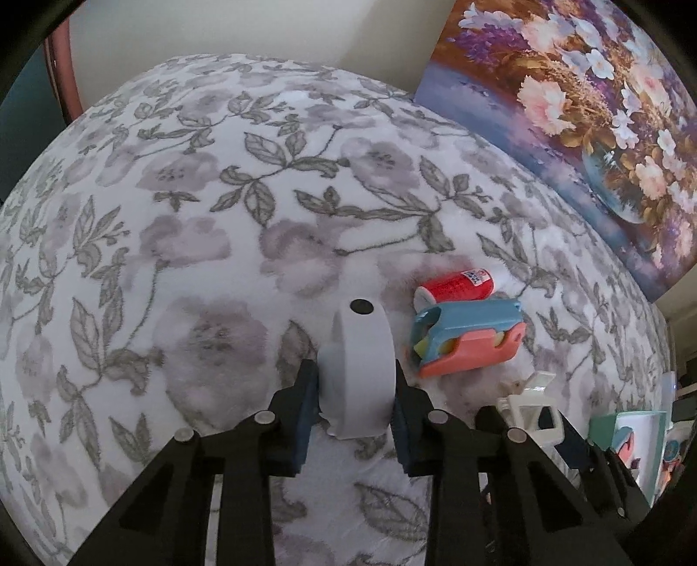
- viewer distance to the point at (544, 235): 0.21 m.
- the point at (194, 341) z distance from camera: 0.12 m.
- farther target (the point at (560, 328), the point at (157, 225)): The point at (560, 328).
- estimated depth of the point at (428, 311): 0.13 m.
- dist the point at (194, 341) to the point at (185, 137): 0.19 m.
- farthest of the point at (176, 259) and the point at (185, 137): The point at (185, 137).
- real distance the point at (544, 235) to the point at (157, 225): 0.33 m.
